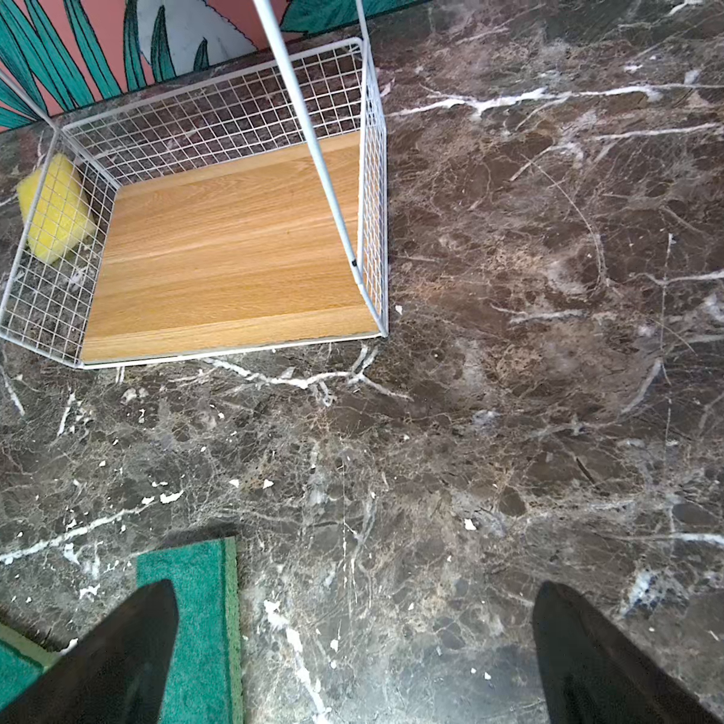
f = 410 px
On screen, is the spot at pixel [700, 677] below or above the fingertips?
below

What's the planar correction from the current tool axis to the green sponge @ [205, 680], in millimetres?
left by 96 mm, then down by 198 mm

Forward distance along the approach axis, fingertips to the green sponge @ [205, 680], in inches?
3.5 in

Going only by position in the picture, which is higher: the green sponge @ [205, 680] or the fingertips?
the fingertips

